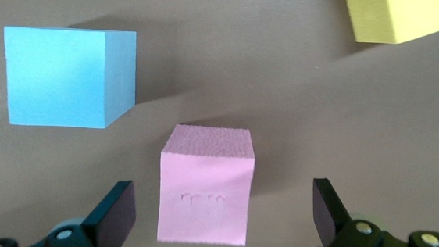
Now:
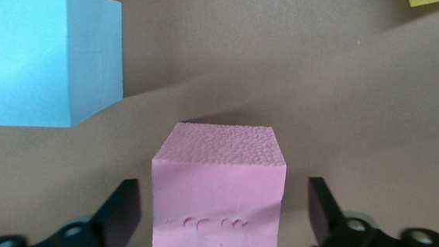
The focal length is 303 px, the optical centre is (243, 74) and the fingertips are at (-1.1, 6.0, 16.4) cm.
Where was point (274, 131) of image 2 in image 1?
[250, 133]
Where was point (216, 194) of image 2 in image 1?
[205, 177]
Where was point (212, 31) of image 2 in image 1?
[205, 56]
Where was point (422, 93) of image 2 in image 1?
[365, 107]
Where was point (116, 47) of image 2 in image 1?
[132, 66]
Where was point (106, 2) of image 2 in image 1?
[127, 35]
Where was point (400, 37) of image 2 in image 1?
[348, 64]
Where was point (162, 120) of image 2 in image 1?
[165, 122]
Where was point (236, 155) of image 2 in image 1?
[220, 150]
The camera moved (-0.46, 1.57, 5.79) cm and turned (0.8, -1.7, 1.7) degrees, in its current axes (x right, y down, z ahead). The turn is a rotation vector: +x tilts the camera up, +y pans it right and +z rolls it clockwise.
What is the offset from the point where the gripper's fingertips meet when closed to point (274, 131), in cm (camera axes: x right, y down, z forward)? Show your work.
In image 1: (250, 133)
Lens distortion: small
Without the rotation = (250, 133) rotated by (-0.8, 1.7, -1.7) degrees = (261, 137)
Shift in x = 261 - 274 = -13 px
Pixels from centre = 261 - 243 = 18 px
Depth = (focal length · move right - pixels from centre · move ahead) / shift = (303 · (-0.46) - 18 · 5.79) / (-13) = (-139.38 - 104.22) / (-13) = -243.6 / (-13) = 18.7 cm
Right of the camera = (x - centre x) · depth / focal length = (274 - 243) · 18.7 / 303 = 1.9 cm
Down from the camera = (y - centre y) · depth / focal length = (131 - 74) · 18.7 / 303 = 3.5 cm
From the fingertips = (right, down, depth) - fingertips = (1.9, 3.5, 18.7) - (-1.1, 6.0, 16.4) = (3.0, -2.5, 2.3) cm
Would closing now pinch that exact spot? no
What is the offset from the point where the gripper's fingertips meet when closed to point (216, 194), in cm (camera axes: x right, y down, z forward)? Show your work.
In image 1: (205, 177)
Lens distortion: small, but the parallax is too slight for a reliable depth
Depth by eye ≈ 13.5 cm
Right of the camera = (x - centre x) · depth / focal length = (216 - 243) · 13.5 / 303 = -1.2 cm
Down from the camera = (y - centre y) · depth / focal length = (194 - 74) · 13.5 / 303 = 5.3 cm
From the fingertips = (right, down, depth) - fingertips = (-1.2, 5.3, 13.5) - (-1.1, 6.0, 16.4) = (-0.1, -0.7, -2.9) cm
Would closing now pinch that exact spot? maybe
